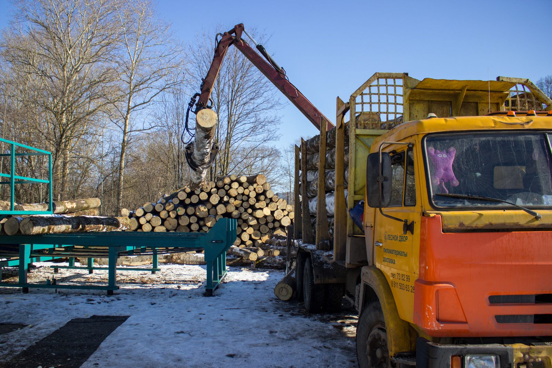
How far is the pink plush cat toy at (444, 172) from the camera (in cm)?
292.0
